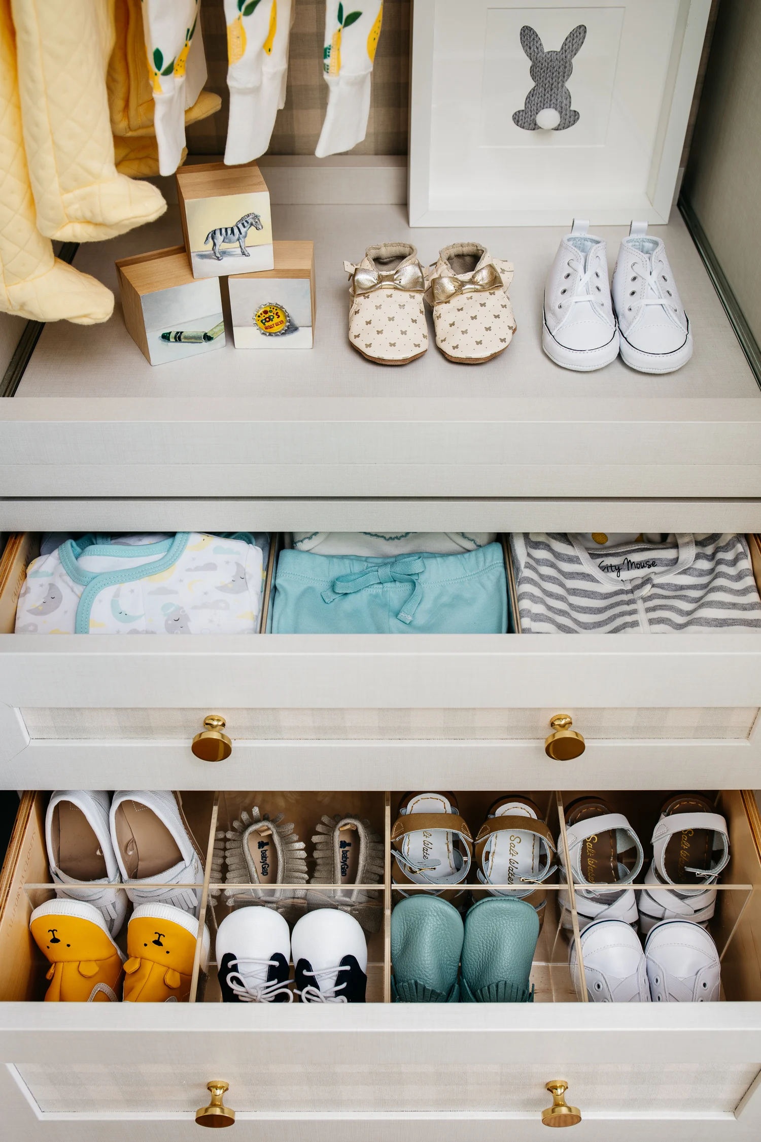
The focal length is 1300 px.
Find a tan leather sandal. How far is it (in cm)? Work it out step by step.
Position in the image: (515, 851)
Opposite edges: (509, 794), (540, 923)
Size in the image = sqrt((540 - 509)^2 + (923 - 794)^2) = 133 px
Physical size: about 9.2 cm
Distance from the camera = focal length * physical size / size in the image = 1300 * 9.2 / 133 = 89.9 cm
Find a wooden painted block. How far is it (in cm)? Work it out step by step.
Position in the image: (169, 306)
Opposite edges: (134, 257), (203, 352)
Size in the image = sqrt((203 - 134)^2 + (352 - 257)^2) = 117 px
Physical size: about 7.5 cm
Distance from the camera = focal length * physical size / size in the image = 1300 * 7.5 / 117 = 83.3 cm
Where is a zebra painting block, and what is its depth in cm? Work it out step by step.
Position in the image: (225, 218)
Opposite edges: (210, 162), (239, 273)
Size in the image = sqrt((239 - 210)^2 + (273 - 162)^2) = 115 px
Physical size: about 7.2 cm
Distance from the camera = focal length * physical size / size in the image = 1300 * 7.2 / 115 = 81.4 cm
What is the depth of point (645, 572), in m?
0.926
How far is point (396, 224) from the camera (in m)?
0.953
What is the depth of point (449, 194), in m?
0.946
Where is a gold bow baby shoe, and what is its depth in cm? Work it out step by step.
Position in the image: (388, 304)
Opposite edges: (384, 242), (390, 363)
Size in the image = sqrt((390 - 384)^2 + (363 - 242)^2) = 121 px
Physical size: about 8.0 cm
Distance from the camera = focal length * physical size / size in the image = 1300 * 8.0 / 121 = 86.0 cm
